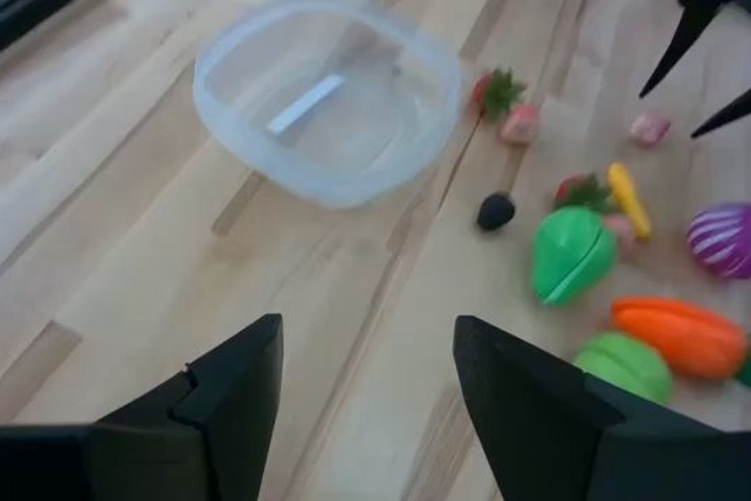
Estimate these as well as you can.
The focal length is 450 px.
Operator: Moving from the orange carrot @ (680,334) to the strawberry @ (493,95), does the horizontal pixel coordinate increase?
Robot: no
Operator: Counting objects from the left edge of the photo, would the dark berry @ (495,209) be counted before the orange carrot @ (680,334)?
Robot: yes
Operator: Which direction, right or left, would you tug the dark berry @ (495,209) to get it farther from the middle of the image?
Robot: right
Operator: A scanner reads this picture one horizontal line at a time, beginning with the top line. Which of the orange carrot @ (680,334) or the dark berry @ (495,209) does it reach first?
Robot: the dark berry
